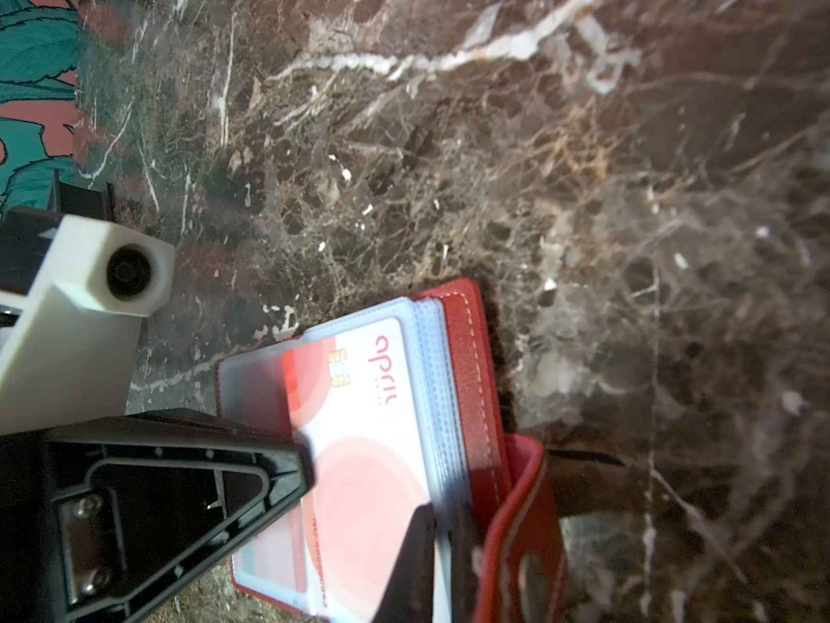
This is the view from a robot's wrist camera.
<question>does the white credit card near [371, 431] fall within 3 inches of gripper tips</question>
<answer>yes</answer>
